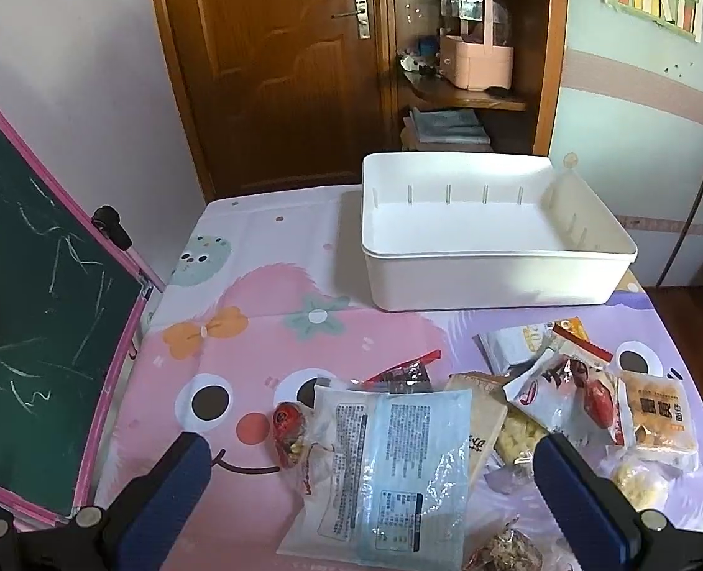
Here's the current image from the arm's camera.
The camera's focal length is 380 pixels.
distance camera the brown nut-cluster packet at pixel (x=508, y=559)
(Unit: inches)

about 7.9 inches

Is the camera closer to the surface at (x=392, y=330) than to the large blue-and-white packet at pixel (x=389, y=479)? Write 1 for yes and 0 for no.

0

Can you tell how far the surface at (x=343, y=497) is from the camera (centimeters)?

about 24.1 centimeters

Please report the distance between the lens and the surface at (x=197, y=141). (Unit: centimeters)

about 155.8 centimeters

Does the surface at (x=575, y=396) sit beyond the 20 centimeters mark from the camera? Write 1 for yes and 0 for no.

1

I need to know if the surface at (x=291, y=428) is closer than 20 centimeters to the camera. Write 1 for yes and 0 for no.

0

